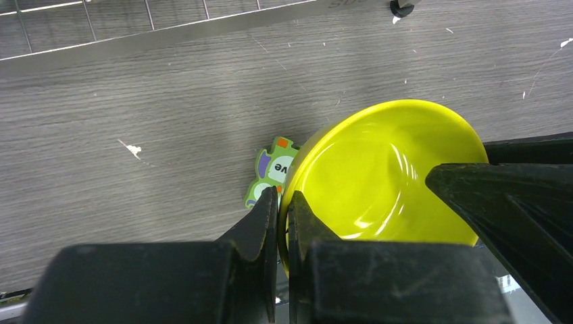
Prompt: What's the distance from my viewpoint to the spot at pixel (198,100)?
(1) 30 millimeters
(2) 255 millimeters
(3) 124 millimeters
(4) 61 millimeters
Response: 2

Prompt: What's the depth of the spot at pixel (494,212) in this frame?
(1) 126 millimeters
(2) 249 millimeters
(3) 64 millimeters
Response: 1

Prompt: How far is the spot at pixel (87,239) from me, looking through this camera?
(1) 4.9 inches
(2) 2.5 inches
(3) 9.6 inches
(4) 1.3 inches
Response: 3

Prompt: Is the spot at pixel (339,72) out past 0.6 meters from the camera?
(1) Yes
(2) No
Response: 2

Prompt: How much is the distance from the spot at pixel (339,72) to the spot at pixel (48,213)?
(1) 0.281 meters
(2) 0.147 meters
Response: 1

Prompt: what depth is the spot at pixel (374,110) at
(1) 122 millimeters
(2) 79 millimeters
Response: 1

